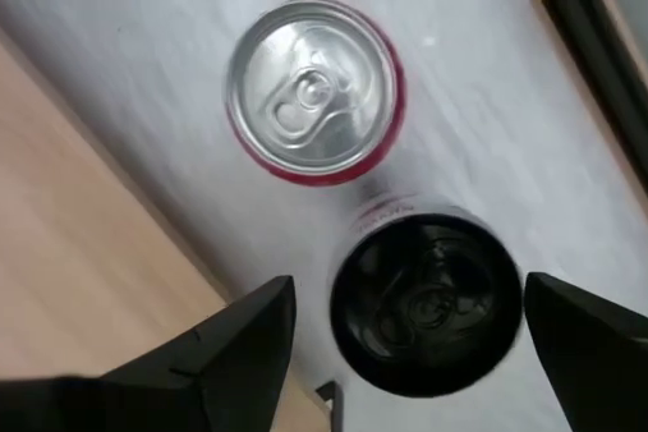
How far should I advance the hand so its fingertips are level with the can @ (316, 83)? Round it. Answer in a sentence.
Looking down the gripper's axis, the fingertips are behind the can @ (316, 83) by 4 centimeters.
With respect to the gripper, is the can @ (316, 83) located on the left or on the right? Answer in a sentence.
With respect to the fingers, the can @ (316, 83) is located on the left.
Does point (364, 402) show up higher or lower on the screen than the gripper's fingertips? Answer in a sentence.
Point (364, 402) is lower in the picture.
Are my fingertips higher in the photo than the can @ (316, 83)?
No.
